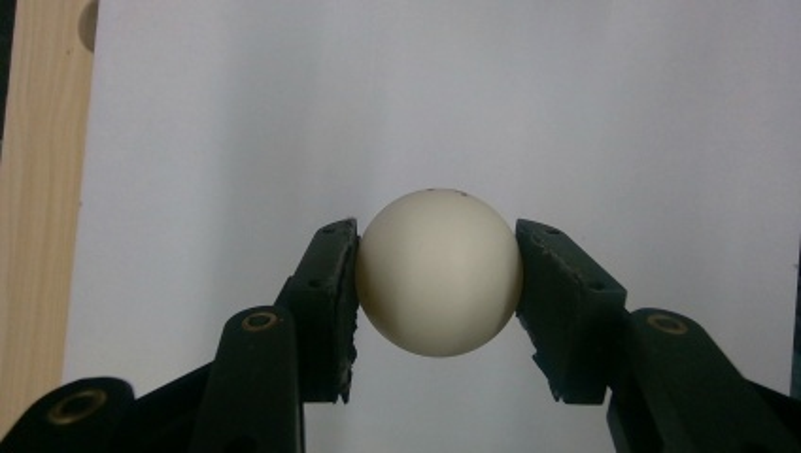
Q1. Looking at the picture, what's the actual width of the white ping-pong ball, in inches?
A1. 1.3 in

